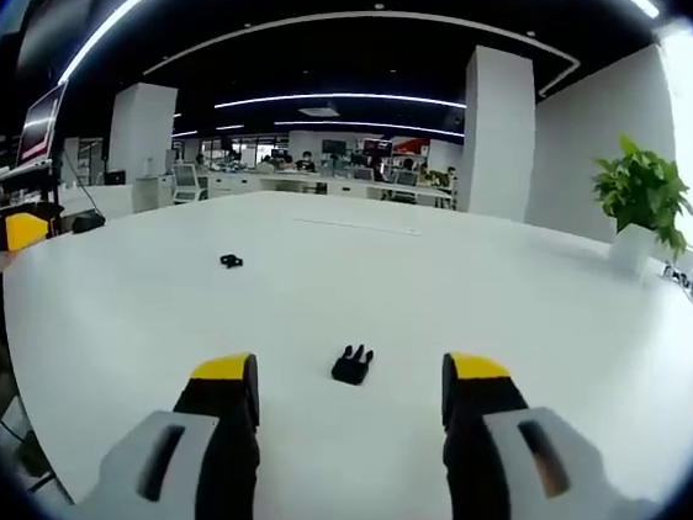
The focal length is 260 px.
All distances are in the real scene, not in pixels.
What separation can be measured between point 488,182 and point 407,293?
315.4cm

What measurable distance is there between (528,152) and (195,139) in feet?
21.396

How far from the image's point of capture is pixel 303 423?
0.114 m

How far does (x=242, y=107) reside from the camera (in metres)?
4.735

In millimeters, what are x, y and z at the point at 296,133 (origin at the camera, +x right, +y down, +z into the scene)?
(-1142, -2837, 5257)

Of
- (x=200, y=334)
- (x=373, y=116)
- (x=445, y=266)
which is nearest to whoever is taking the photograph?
(x=200, y=334)

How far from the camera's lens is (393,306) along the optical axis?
0.796ft

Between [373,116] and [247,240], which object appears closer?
[247,240]

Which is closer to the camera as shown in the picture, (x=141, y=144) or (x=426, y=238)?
(x=426, y=238)

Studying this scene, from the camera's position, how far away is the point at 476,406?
2.65 inches

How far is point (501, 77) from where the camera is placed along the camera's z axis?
7.364 feet

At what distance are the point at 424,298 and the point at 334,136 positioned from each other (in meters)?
5.603

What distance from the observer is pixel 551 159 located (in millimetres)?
2438

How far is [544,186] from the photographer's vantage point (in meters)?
2.680

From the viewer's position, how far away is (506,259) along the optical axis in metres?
0.415

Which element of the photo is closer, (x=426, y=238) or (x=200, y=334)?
(x=200, y=334)

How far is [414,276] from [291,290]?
0.152 m

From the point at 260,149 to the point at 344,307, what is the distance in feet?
19.686

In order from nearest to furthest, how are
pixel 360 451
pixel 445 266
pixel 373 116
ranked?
pixel 360 451
pixel 445 266
pixel 373 116

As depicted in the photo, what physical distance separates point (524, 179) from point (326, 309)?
11.397ft

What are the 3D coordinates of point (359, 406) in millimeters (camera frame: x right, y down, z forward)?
(7, 82, 129)

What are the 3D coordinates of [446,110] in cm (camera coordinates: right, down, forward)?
(197.9, -293.4, 419.0)

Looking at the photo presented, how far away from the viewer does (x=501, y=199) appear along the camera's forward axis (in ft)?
9.015
